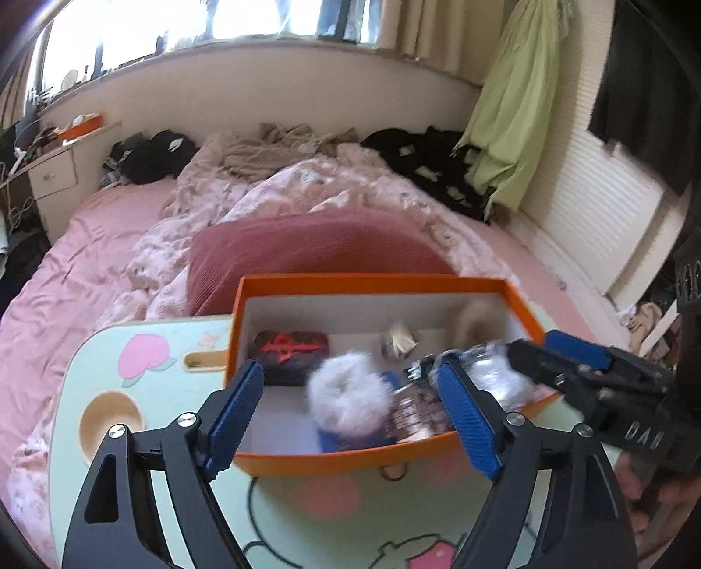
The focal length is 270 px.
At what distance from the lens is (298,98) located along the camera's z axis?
91.3cm

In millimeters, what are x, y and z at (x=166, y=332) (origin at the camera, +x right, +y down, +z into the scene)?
(-171, 36, 214)

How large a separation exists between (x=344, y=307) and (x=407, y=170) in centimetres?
98.4

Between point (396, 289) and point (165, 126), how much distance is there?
4.213 ft

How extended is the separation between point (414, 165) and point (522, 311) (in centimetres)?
98.0

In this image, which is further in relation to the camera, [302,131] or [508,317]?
[302,131]

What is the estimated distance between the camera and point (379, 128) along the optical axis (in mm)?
1033

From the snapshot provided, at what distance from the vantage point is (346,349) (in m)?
0.22

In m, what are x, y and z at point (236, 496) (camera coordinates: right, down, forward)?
(-0.070, 0.132, 0.126)

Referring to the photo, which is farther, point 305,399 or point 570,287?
point 570,287

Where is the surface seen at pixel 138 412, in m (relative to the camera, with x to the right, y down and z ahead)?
(-0.167, 0.096, 0.152)

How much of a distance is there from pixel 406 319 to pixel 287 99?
1.14 meters

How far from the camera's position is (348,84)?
0.89 meters

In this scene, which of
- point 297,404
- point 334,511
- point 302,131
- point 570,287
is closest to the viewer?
point 334,511

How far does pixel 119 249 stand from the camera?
18.25 inches

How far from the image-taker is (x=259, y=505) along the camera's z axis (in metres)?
0.12

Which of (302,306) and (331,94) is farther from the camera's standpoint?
(331,94)

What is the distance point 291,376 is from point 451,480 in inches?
5.75

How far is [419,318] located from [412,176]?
937 mm

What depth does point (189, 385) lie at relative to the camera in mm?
180

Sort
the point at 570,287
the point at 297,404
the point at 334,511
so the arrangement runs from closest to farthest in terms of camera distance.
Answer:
the point at 334,511
the point at 297,404
the point at 570,287

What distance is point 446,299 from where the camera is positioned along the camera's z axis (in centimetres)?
22.8

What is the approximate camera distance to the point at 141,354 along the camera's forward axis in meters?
0.19
